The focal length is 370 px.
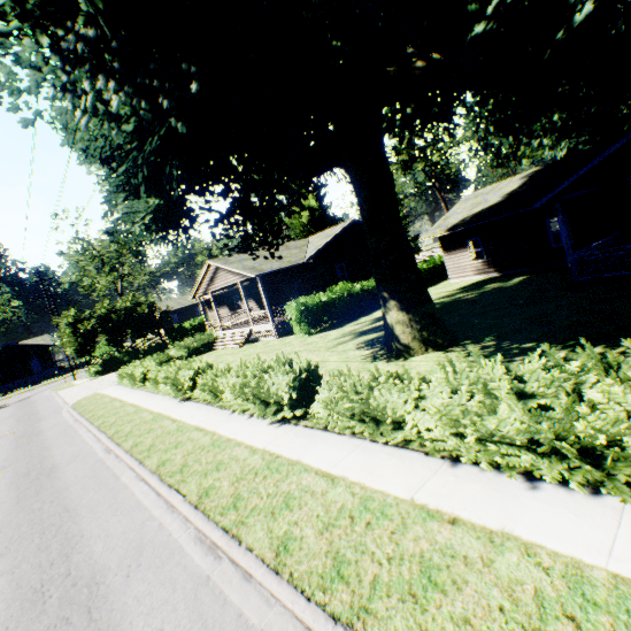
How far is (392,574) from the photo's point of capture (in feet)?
14.4

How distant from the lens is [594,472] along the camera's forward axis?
450 centimetres

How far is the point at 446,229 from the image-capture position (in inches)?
973

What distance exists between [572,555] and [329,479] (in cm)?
352

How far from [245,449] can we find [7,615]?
15.1ft

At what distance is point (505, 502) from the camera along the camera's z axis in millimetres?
4994

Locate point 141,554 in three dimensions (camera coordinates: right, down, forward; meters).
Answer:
(-2.90, 3.96, 6.16)

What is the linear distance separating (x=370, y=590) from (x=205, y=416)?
29.6 ft

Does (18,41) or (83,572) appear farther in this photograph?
(18,41)

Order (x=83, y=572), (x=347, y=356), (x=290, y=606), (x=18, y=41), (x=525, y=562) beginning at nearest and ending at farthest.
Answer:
(x=525, y=562), (x=290, y=606), (x=83, y=572), (x=18, y=41), (x=347, y=356)

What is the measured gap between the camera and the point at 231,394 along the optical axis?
12100 millimetres

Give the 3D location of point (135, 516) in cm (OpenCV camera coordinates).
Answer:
(-365, 404, 742)

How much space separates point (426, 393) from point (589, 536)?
10.1ft

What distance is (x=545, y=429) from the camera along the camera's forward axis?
4835 millimetres

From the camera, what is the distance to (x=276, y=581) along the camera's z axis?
15.5ft

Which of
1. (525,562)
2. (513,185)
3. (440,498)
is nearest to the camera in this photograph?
(525,562)

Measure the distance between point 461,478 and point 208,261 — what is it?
24.5 meters

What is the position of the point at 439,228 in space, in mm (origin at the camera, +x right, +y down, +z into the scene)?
(8590, -6144, 25873)

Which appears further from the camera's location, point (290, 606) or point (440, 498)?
point (440, 498)

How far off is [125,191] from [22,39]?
5.43 meters

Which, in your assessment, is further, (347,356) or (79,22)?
(347,356)

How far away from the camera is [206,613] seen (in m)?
4.68

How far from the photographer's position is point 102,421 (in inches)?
620
